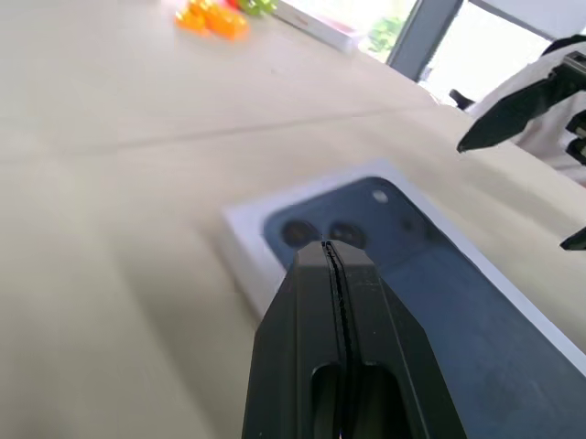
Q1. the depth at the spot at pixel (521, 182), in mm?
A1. 417 millimeters

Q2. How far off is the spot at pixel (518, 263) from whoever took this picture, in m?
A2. 0.272 meters

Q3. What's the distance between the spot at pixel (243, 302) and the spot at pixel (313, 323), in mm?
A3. 96 millimeters

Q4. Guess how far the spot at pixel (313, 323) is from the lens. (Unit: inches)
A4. 2.5 inches

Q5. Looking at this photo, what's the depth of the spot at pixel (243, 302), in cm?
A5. 15.5 centimeters

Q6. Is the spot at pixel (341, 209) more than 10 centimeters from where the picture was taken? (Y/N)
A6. Y

